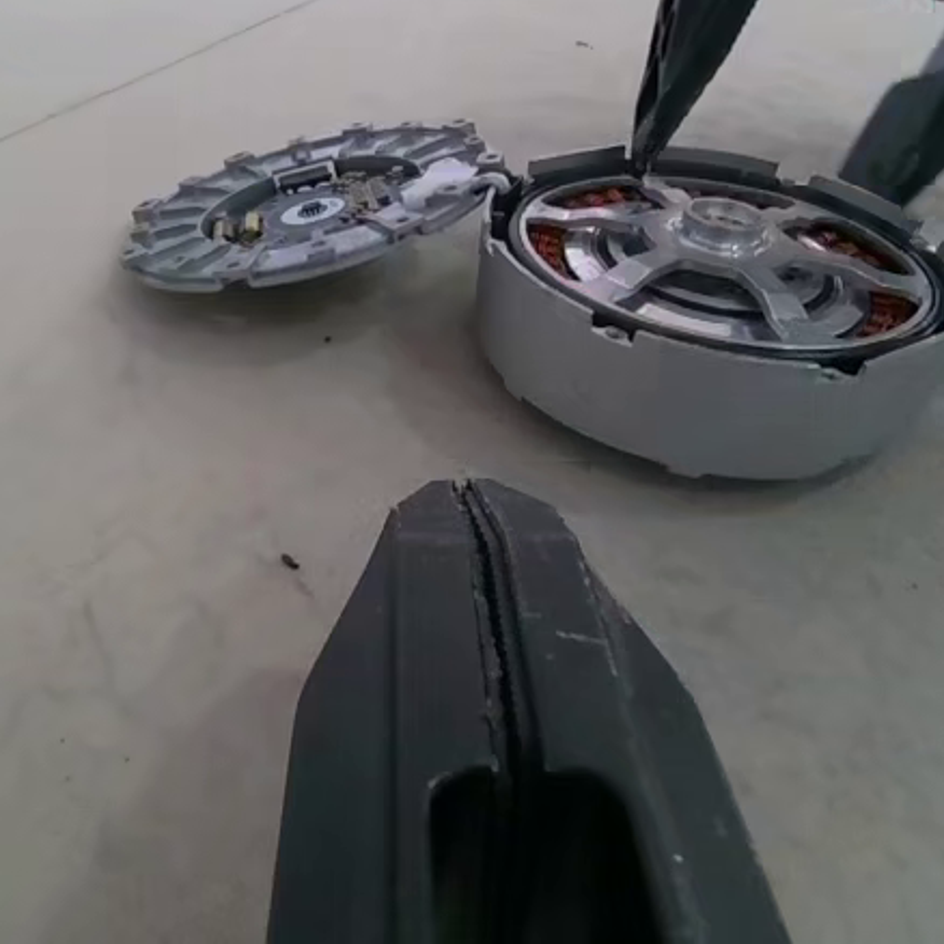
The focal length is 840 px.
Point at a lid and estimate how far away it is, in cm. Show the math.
Position in the image: (309, 210)
Endpoints: (123, 254), (500, 160)
Apparent span = sqrt((500 - 123)^2 + (254 - 160)^2) = 389 px
Physical span ≈ 9.2 cm
Depth = focal length * physical span / apparent span = 840 * 9.2 / 389 = 19.9 cm
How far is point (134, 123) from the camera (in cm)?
27.5
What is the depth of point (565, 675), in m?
0.061
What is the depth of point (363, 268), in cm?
21.7
